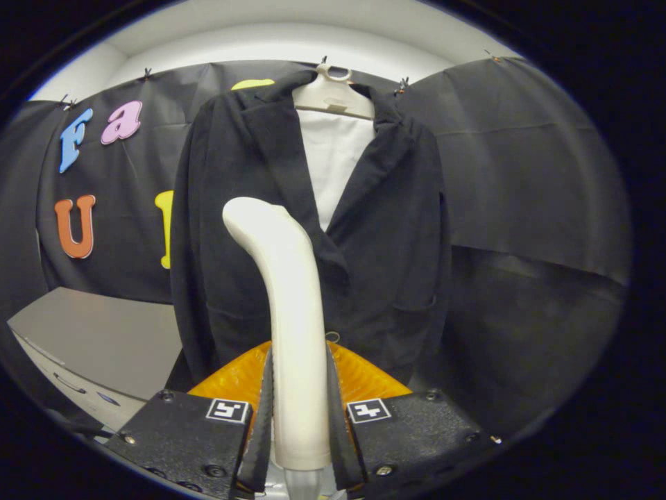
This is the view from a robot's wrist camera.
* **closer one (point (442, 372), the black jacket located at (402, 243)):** black jacket located at (402, 243)
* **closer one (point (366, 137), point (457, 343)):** point (366, 137)
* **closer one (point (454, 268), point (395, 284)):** point (395, 284)
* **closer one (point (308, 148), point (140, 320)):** point (308, 148)
